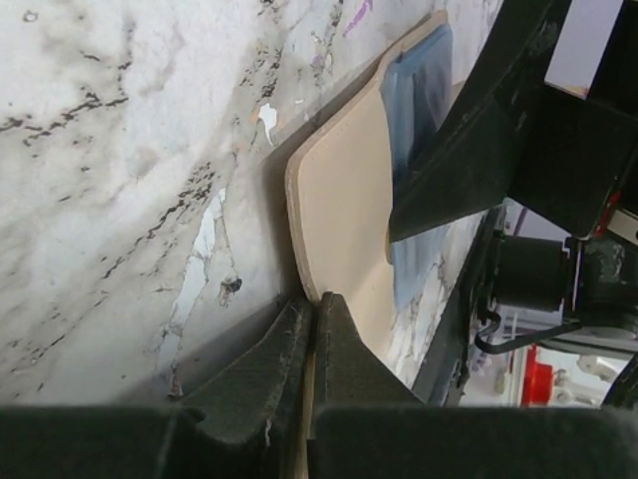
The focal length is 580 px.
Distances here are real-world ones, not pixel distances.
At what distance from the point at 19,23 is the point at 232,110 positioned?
4.8 centimetres

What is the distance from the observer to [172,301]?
0.103m

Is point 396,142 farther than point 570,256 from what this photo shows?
No

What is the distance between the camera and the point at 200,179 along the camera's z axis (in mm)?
106

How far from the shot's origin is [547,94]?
0.219 metres

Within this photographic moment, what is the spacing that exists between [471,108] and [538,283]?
0.310m

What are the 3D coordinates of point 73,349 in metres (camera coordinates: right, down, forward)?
(-0.035, 0.015, 0.083)

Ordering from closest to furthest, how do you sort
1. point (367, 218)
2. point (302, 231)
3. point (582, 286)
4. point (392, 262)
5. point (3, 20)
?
point (3, 20), point (302, 231), point (367, 218), point (392, 262), point (582, 286)

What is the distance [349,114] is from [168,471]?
12.8 centimetres

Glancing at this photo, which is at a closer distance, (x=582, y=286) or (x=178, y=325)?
(x=178, y=325)

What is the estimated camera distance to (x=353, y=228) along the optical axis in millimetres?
161

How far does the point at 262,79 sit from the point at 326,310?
51mm

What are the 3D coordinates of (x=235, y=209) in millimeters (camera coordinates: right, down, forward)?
(-17, -6, 119)

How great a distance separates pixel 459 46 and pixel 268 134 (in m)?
0.215

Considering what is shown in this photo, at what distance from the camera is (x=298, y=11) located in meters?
0.132

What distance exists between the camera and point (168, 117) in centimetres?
9.5

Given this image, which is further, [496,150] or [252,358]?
[496,150]

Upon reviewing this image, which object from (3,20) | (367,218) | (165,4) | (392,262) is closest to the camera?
(3,20)

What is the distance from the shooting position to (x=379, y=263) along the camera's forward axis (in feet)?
0.614

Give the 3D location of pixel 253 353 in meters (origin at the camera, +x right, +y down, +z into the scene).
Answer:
(-0.011, 0.020, 0.101)

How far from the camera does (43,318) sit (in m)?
0.077

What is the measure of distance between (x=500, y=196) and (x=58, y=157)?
19.1 centimetres

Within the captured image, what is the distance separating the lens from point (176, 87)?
0.096 m
